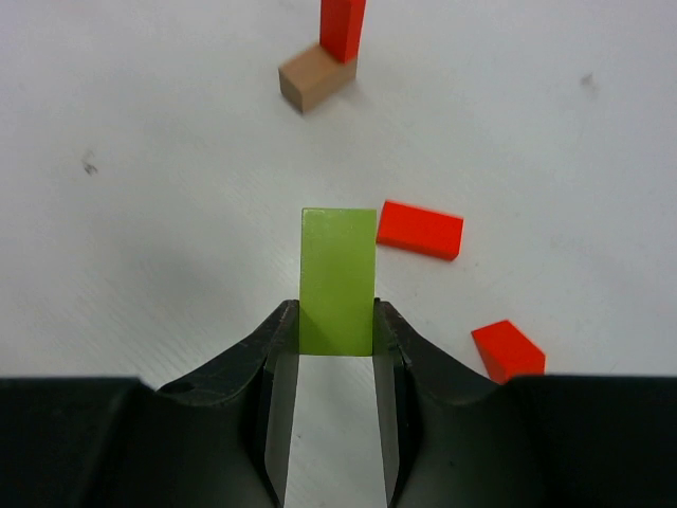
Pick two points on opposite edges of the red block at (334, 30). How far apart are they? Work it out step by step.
True size ≈ 2.7 cm
Edges: (319, 30), (361, 32)
Size in pixels = √((361 - 319)² + (32 - 30)²) = 42 px
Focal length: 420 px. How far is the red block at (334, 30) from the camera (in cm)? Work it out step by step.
Distance = focal length · true size / size in pixels = 420 · 2.7 / 42 = 27.0 cm
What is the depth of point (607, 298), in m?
0.256
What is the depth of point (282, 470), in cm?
10.2
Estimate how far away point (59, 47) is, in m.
0.295
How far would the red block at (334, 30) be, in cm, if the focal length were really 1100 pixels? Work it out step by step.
Distance = focal length · true size / size in pixels = 1100 · 2.7 / 42 = 70.7 cm
